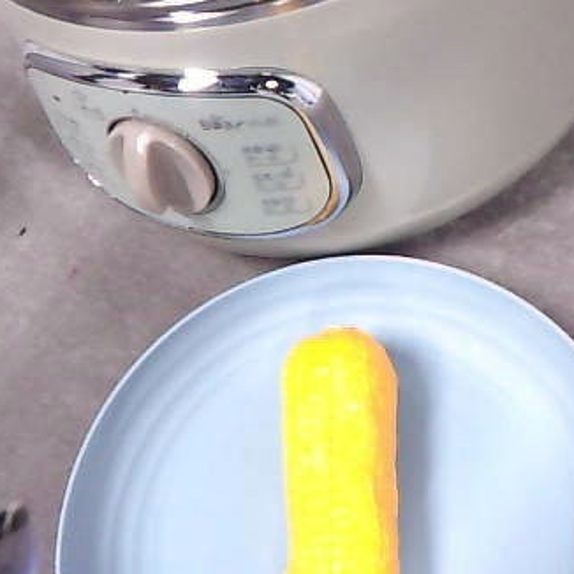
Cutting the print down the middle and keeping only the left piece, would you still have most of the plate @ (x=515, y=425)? no
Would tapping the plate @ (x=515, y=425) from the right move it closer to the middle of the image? yes
